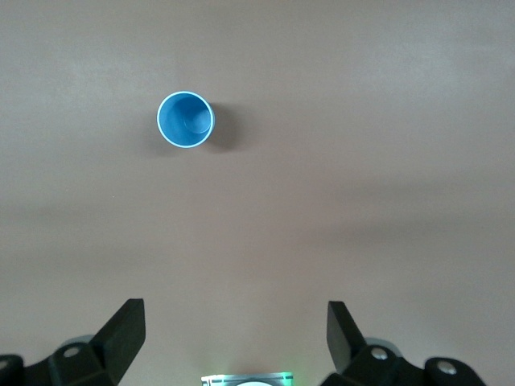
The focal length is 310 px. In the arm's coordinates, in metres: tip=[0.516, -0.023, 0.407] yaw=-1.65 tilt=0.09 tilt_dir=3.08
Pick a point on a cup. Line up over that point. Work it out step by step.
Cup: at (185, 114)
Spot straight below the gripper: (250, 179)
Gap right in the image: about -0.109 m
Gap up in the image: about 0.116 m
Image right, in the arm's axes = (cos(yaw), sin(yaw)) = (cos(-1.65), sin(-1.65)) = (-0.079, -0.997)
Image up, in the arm's axes = (-sin(yaw), cos(yaw)) = (0.997, -0.079)
Move = gap right * image right + gap up * image up = -0.109 * (-0.079, -0.997) + 0.116 * (0.997, -0.079) = (0.124, 0.100) m
Goal = tip + move = (0.516, -0.023) + (0.124, 0.100) = (0.640, 0.077) m
Length of the move = sqrt(0.124^2 + 0.100^2) = 0.159 m
Lined up to begin with (within 0.02 m)? 0.159 >= 0.02, so no
